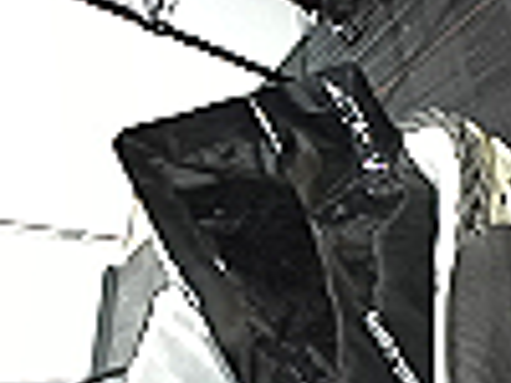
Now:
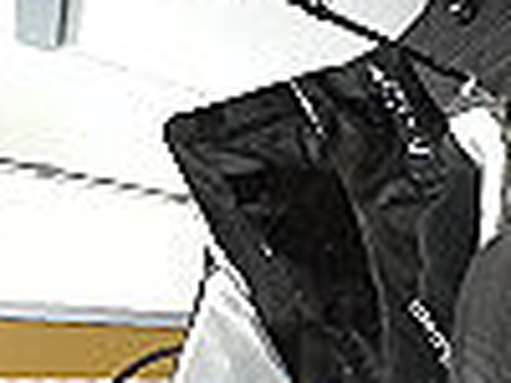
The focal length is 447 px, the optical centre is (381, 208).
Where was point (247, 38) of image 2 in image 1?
[107, 58]
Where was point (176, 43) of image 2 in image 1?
[16, 63]
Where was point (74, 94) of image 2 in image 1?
out of view
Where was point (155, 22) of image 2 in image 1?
out of view
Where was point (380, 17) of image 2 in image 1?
[261, 38]
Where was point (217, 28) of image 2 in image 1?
[67, 46]
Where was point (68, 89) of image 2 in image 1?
out of view
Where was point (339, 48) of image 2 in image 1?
[219, 71]
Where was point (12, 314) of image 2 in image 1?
out of view
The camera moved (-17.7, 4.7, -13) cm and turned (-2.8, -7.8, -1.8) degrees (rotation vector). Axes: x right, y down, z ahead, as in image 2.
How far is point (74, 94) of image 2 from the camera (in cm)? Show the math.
Same point in image 1: out of view, so can't triangulate
Estimated depth: about 175.9 cm
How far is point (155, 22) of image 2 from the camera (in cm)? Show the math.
Same point in image 1: out of view, so can't triangulate
Estimated depth: about 155.8 cm
